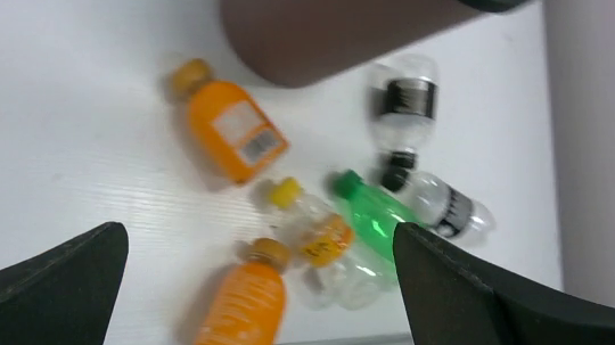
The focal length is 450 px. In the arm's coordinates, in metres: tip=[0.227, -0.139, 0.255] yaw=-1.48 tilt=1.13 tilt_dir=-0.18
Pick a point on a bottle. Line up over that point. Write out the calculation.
Bottle: at (226, 120)
Going straight down, the gripper lands at: (115, 248)
Error right in the image ≈ 0.072 m
Error up in the image ≈ 0.107 m
Image right, in the arm's axes = (cos(yaw), sin(yaw)) = (cos(-1.48), sin(-1.48)) = (0.091, -0.996)
Image up, in the arm's axes = (-sin(yaw), cos(yaw)) = (0.996, 0.091)
Move = error right × image right + error up × image up = 0.072 × (0.091, -0.996) + 0.107 × (0.996, 0.091) = (0.113, -0.062) m
New position = tip + move = (0.227, -0.139) + (0.113, -0.062) = (0.340, -0.201) m
Length of the move = √(0.113² + (-0.062)²) = 0.129 m
Already lined up (within 0.02 m)? 0.129 ≥ 0.02, so no
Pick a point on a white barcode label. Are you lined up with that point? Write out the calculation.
White barcode label: at (254, 150)
Going straight down, the gripper lands at: (115, 248)
Error right in the image ≈ 0.095 m
Error up in the image ≈ 0.081 m
Image right, in the arm's axes = (cos(yaw), sin(yaw)) = (cos(-1.48), sin(-1.48)) = (0.091, -0.996)
Image up, in the arm's axes = (-sin(yaw), cos(yaw)) = (0.996, 0.091)
Move = error right × image right + error up × image up = 0.095 × (0.091, -0.996) + 0.081 × (0.996, 0.091) = (0.089, -0.087) m
New position = tip + move = (0.227, -0.139) + (0.089, -0.087) = (0.316, -0.226) m
Length of the move = √(0.089² + (-0.087)²) = 0.124 m
Lined up (within 0.02 m)? 0.124 ≥ 0.02, so no
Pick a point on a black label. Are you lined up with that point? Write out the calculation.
Black label: at (411, 96)
Going straight down, the gripper lands at: (115, 248)
Error right in the image ≈ 0.302 m
Error up in the image ≈ 0.173 m
Image right, in the arm's axes = (cos(yaw), sin(yaw)) = (cos(-1.48), sin(-1.48)) = (0.091, -0.996)
Image up, in the arm's axes = (-sin(yaw), cos(yaw)) = (0.996, 0.091)
Move = error right × image right + error up × image up = 0.302 × (0.091, -0.996) + 0.173 × (0.996, 0.091) = (0.200, -0.285) m
New position = tip + move = (0.227, -0.139) + (0.200, -0.285) = (0.427, -0.424) m
Length of the move = √(0.200² + (-0.285)²) = 0.348 m
Lined up (within 0.02 m)? 0.348 ≥ 0.02, so no
